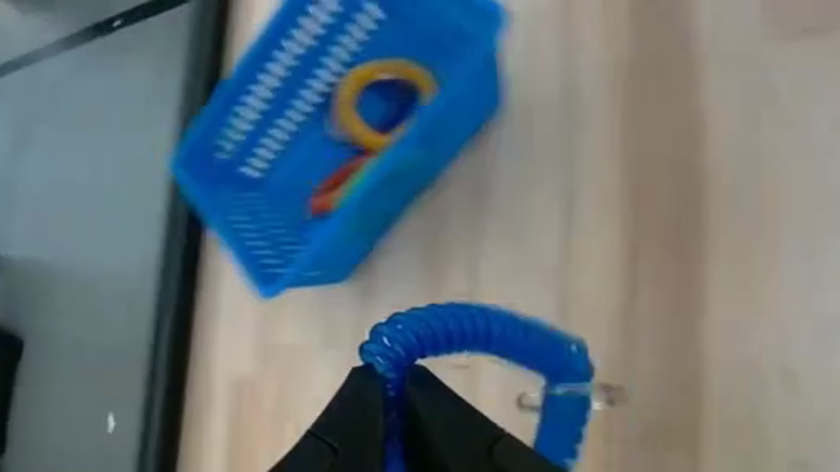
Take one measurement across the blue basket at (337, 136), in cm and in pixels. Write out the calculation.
Actual size ≈ 11.6 cm
Edges: (257, 37), (425, 189)
Apparent size = sqrt((425 - 257)^2 + (189 - 37)^2) = 227 px
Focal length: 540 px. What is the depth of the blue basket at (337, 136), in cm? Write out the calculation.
Distance from the camera = focal length * actual size / apparent size = 540 * 11.6 / 227 = 27.6 cm
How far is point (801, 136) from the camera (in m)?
0.189
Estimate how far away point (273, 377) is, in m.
0.307
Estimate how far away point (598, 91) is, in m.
0.230
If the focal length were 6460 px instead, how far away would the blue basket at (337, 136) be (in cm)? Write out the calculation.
Distance from the camera = focal length * actual size / apparent size = 6460 * 11.6 / 227 = 330.1 cm
